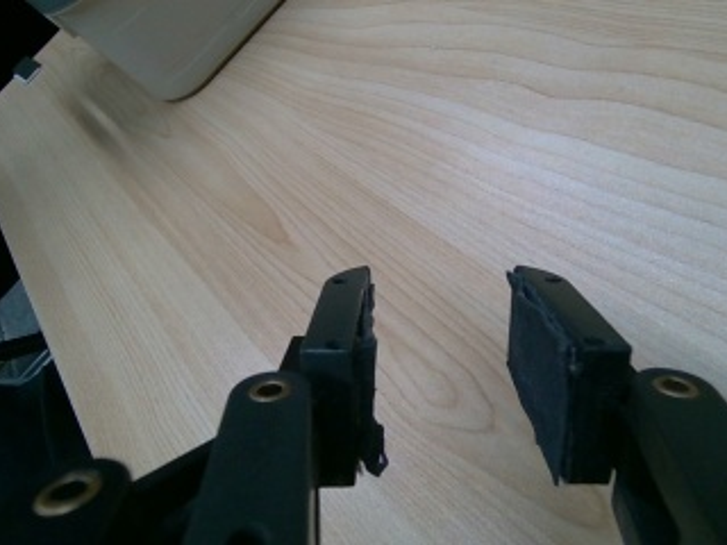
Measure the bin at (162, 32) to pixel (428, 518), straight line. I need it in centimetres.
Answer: Around 28.1 centimetres.
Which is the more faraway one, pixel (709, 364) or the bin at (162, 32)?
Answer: The bin at (162, 32).
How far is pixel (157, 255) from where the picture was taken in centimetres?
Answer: Around 25.6 centimetres.
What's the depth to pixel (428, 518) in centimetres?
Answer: Around 13.6 centimetres.
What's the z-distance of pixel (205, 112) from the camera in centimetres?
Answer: Around 30.0 centimetres.
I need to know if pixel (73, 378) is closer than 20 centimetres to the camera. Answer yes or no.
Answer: No.
